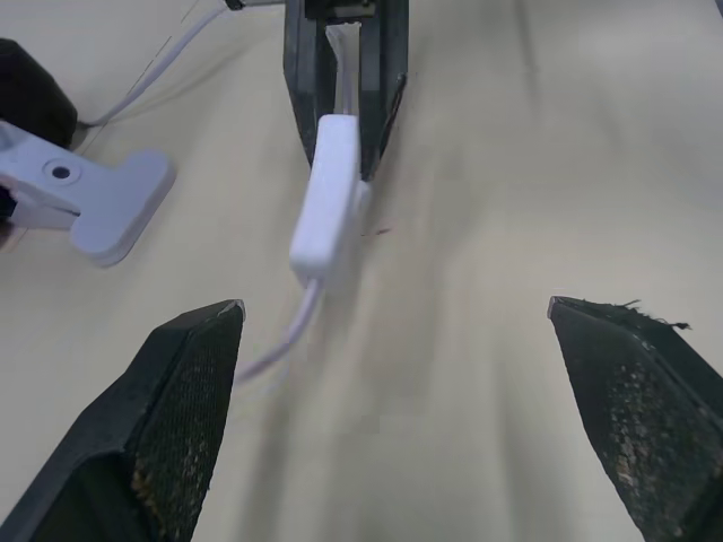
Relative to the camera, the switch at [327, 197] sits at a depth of 13.6 centimeters.
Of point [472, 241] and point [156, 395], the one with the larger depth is point [472, 241].
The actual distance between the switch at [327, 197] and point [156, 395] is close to 8.5 centimeters.
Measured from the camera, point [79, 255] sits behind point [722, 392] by 19.3 centimeters.
